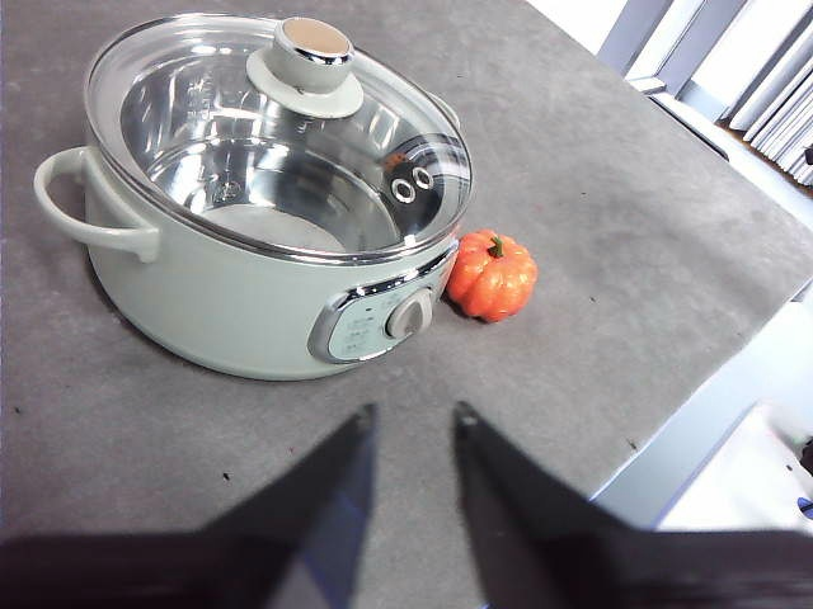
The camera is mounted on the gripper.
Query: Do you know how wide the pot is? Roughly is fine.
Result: For the pot, the width is 23 centimetres.
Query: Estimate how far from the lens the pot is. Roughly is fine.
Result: In this image, the depth of the pot is roughly 32 centimetres.
